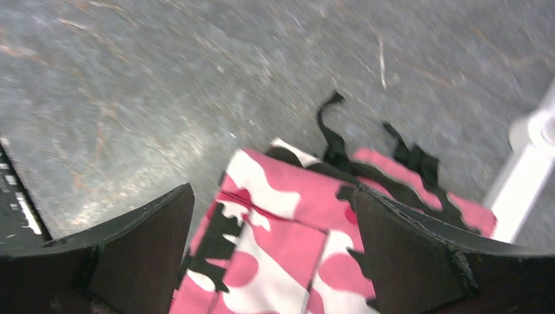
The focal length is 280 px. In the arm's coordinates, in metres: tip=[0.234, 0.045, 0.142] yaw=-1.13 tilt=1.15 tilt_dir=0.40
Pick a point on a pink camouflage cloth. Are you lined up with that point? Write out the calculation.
Pink camouflage cloth: at (274, 260)
Going straight down, the gripper lands at: (264, 206)
Offset right in the picture: about 0.009 m
Offset up in the picture: about -0.044 m
Picture right, in the arm's axes = (cos(yaw), sin(yaw)) = (cos(-1.13), sin(-1.13)) = (0.427, -0.904)
Picture up, in the arm's axes = (-sin(yaw), cos(yaw)) = (0.904, 0.427)
Move = offset right * picture right + offset up * picture up = 0.009 * (0.427, -0.904) + (-0.044) * (0.904, 0.427) = (-0.036, -0.027) m
Target = tip + move = (0.234, 0.045) + (-0.036, -0.027) = (0.198, 0.018) m
Distance to move = sqrt((-0.036)^2 + (-0.027)^2) = 0.045 m
Lined up (within 0.02 m)? 0.045 >= 0.02, so no
